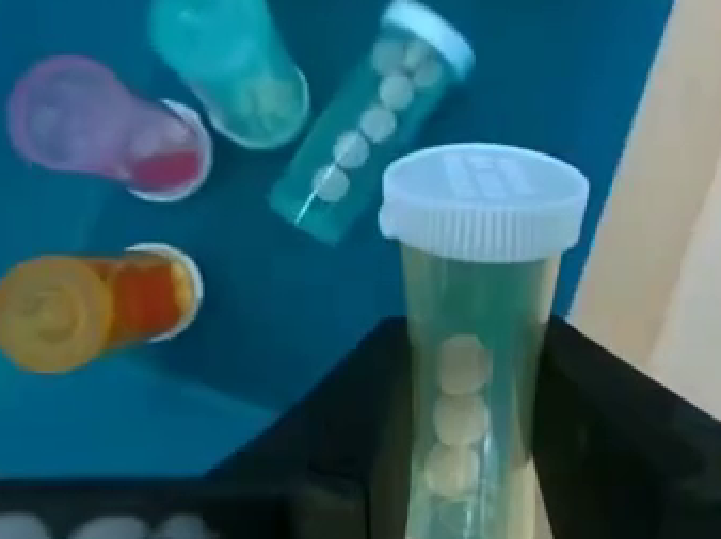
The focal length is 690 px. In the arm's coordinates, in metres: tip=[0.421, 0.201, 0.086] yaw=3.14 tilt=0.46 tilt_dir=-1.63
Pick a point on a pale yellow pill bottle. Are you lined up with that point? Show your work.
Pale yellow pill bottle: pixel (470, 369)
Spot straight below the gripper: (476, 350)
Error right in the picture: about -0.002 m
Error up in the picture: about -0.001 m
Picture right, in the arm's axes = (cos(yaw), sin(yaw)) = (cos(3.14), sin(3.14)) = (-1.000, 0.002)
Picture up, in the arm's axes = (-sin(yaw), cos(yaw)) = (-0.002, -1.000)
Move = error right * picture right + error up * picture up = -0.002 * (-1.000, 0.002) + (-0.001) * (-0.002, -1.000) = (0.002, 0.001) m
Target = tip + move = (0.421, 0.201) + (0.002, 0.001) = (0.423, 0.202) m
Distance to move = sqrt(0.002^2 + 0.001^2) = 0.002 m
Lined up (within 0.02 m)? 0.002 < 0.02, so yes
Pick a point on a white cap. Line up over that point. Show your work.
White cap: pixel (485, 194)
Spot straight below the gripper: (476, 350)
Error right in the picture: about -0.001 m
Error up in the picture: about 0.021 m
Picture right, in the arm's axes = (cos(yaw), sin(yaw)) = (cos(3.14), sin(3.14)) = (-1.000, 0.002)
Picture up, in the arm's axes = (-sin(yaw), cos(yaw)) = (-0.002, -1.000)
Move = error right * picture right + error up * picture up = -0.001 * (-1.000, 0.002) + 0.021 * (-0.002, -1.000) = (0.001, -0.021) m
Target = tip + move = (0.421, 0.201) + (0.001, -0.021) = (0.422, 0.180) m
Distance to move = sqrt(0.001^2 + (-0.021)^2) = 0.021 m
Lined up to begin with (within 0.02 m)? 0.021 >= 0.02, so no
